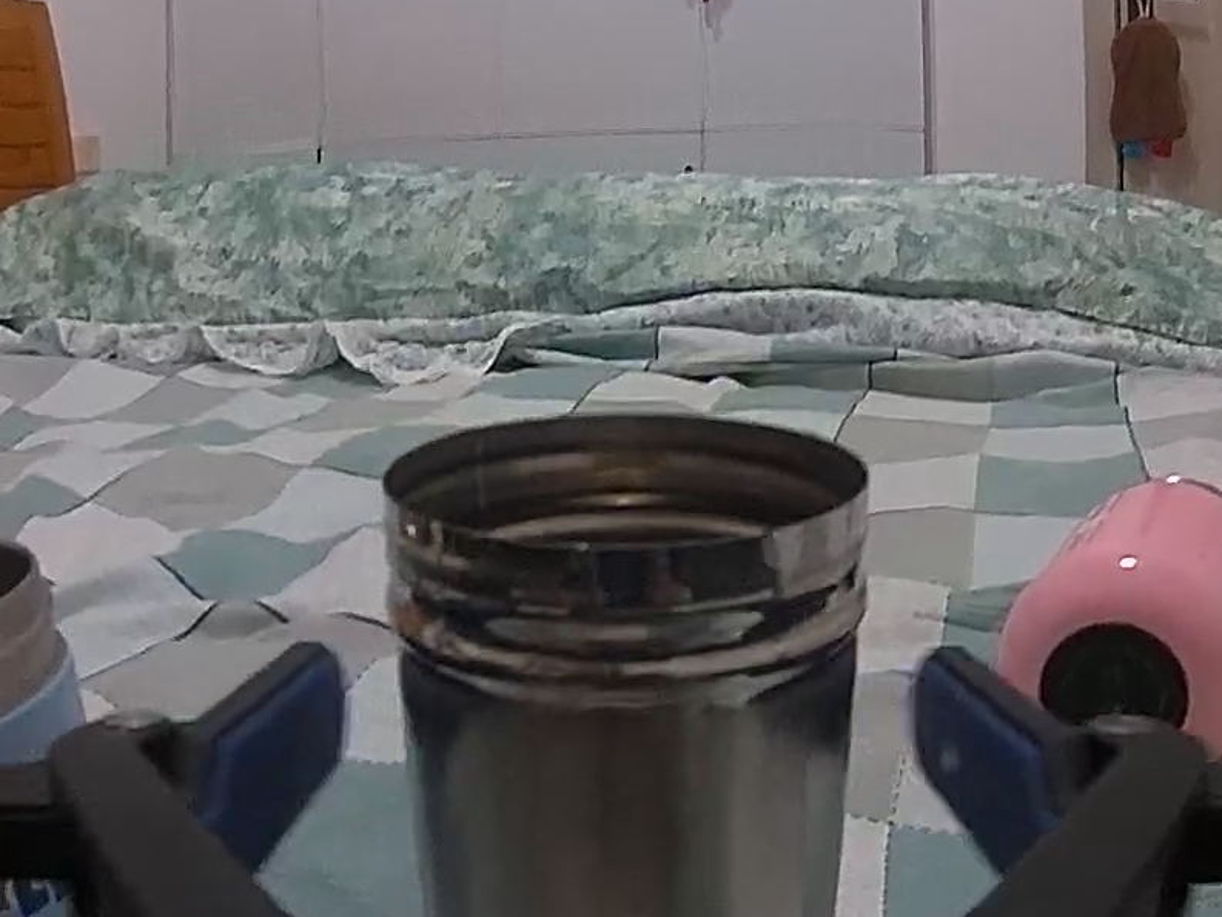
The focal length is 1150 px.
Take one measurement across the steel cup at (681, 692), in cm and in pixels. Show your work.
Actual span ≈ 5.5 cm
Opposite edges: (402, 692), (852, 692)
Span in the image = 852 - 402 = 450 px
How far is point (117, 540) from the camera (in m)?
0.570
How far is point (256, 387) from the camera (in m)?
0.955
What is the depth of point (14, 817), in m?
0.079
